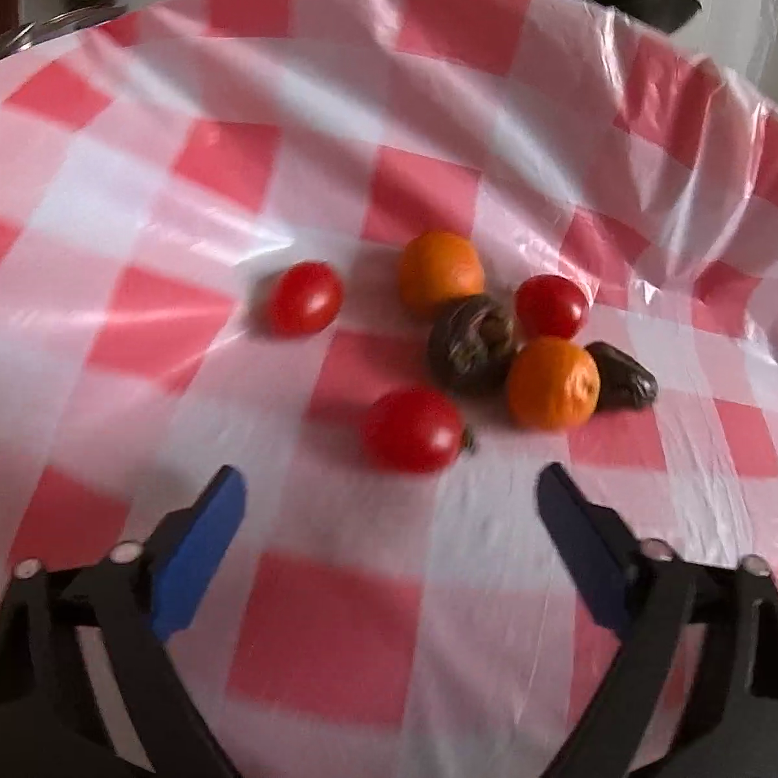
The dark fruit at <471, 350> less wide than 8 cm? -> yep
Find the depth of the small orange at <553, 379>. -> The estimated depth of the small orange at <553, 379> from the camera is 14.1 cm.
